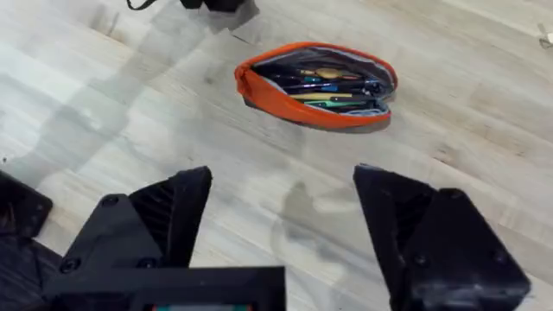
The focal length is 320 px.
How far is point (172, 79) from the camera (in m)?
0.52
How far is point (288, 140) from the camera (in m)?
0.49
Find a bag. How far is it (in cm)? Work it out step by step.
Position in the image: (319, 85)
Edges: (236, 67), (391, 100)
Size in the image = √((391 − 236)² + (100 − 67)²) = 158 px
Actual size ≈ 23.7 cm
Depth = focal length × actual size / size in the image = 320 × 23.7 / 158 = 48.0 cm
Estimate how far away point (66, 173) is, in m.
0.53
